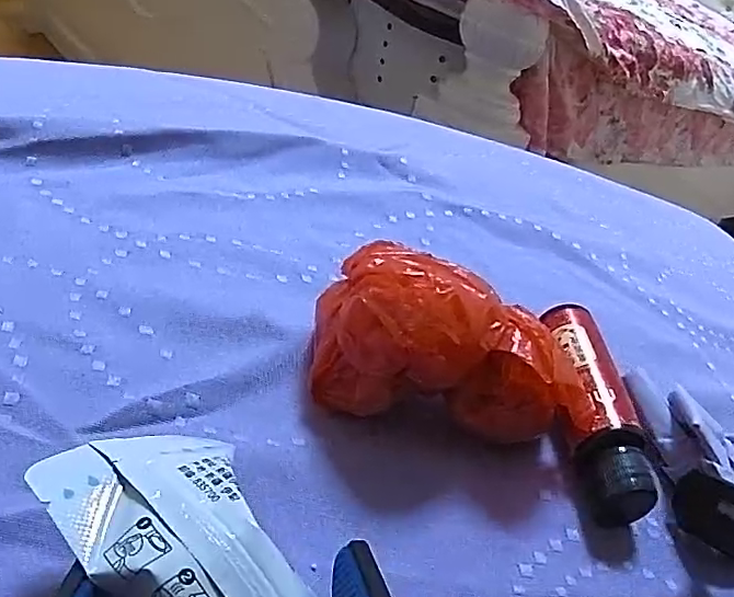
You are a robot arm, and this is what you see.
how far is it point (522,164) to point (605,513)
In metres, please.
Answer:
0.221 m
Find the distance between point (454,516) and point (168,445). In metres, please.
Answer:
0.079 m
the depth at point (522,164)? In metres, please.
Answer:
0.349 m
